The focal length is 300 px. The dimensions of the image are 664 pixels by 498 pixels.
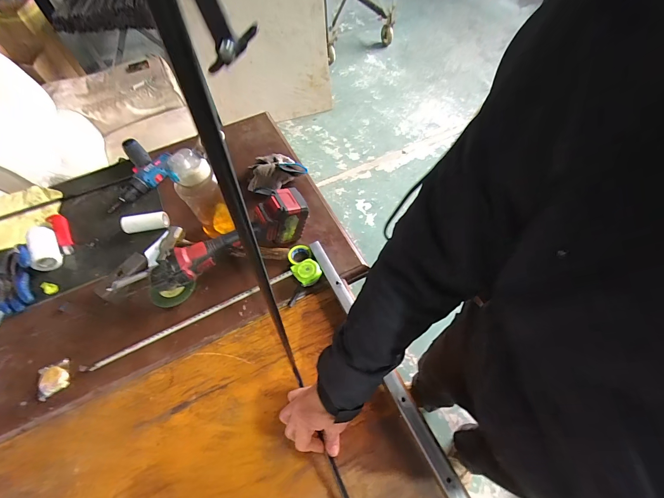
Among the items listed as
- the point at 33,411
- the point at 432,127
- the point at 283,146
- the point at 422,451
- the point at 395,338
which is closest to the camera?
the point at 395,338

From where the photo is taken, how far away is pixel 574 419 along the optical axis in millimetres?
209

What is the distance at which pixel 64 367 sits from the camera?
2.051 feet

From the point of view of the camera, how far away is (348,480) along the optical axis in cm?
51.8

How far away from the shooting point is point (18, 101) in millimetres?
1058

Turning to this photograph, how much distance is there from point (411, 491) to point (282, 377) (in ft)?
0.95

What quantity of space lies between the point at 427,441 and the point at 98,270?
85.7cm

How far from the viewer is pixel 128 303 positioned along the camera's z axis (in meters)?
0.71

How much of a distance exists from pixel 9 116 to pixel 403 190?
1.74 metres

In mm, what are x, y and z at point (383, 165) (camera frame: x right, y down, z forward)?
(331, -539, 1964)

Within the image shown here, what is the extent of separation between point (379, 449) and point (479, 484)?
0.85m

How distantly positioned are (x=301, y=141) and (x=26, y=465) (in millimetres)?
2104

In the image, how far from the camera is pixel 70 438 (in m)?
0.57

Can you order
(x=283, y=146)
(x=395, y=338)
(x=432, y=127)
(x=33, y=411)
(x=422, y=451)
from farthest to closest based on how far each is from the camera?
(x=432, y=127) > (x=283, y=146) > (x=33, y=411) > (x=422, y=451) > (x=395, y=338)

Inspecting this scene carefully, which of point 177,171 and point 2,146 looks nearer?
point 177,171

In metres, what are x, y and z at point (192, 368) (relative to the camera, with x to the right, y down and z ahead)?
(-0.285, 0.244, 0.624)

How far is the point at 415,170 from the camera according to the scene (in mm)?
1916

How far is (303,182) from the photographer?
2.808 feet

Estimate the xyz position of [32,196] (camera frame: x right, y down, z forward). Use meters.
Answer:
(-0.889, -0.155, 0.905)

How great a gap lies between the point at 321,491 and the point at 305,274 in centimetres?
39.3

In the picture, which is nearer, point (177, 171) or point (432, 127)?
point (177, 171)

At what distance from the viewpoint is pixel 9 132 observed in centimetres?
107.2

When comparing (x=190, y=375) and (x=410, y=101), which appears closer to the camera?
(x=190, y=375)
